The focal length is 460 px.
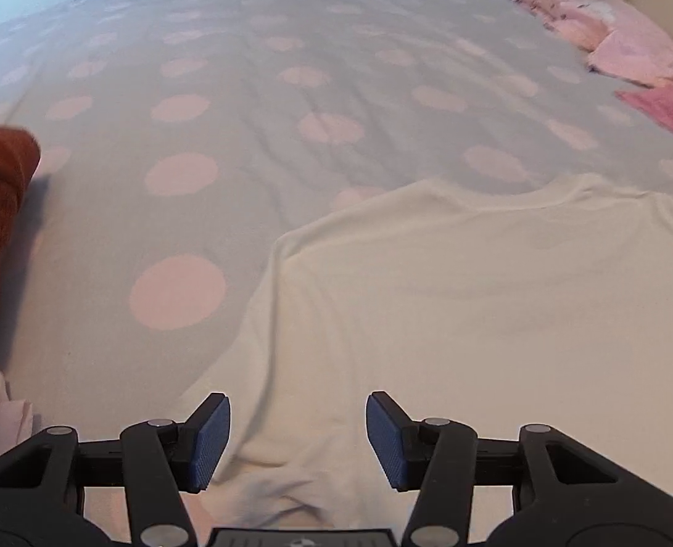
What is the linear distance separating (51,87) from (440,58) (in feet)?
2.087

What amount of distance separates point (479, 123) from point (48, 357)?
53.3 cm

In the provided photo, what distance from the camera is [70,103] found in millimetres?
554

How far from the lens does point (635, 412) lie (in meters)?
0.282

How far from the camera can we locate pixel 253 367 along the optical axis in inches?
11.47

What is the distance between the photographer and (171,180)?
16.77 inches

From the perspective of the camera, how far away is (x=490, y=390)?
0.963 ft

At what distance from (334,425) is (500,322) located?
15.1cm

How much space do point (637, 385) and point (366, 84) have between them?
19.48 inches

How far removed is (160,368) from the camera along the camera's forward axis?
11.23 inches

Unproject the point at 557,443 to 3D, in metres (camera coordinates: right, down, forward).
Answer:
(0.049, 0.037, 0.089)

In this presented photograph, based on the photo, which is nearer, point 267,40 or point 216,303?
point 216,303

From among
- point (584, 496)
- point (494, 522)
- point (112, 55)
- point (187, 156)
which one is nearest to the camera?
point (584, 496)

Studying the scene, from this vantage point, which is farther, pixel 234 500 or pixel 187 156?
pixel 187 156

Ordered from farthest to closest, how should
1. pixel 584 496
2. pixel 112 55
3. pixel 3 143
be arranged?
1. pixel 112 55
2. pixel 3 143
3. pixel 584 496

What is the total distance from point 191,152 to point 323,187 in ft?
0.496

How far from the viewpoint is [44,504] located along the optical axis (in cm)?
5.7

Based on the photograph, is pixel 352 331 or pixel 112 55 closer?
pixel 352 331

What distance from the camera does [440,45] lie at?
746 mm

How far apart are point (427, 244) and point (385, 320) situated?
0.093m

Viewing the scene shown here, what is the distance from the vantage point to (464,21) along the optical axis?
2.893 feet

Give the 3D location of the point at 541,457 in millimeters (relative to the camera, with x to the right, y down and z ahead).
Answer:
(43, 37, 83)

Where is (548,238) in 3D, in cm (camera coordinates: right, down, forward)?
(20.0, -3.4, 40.4)
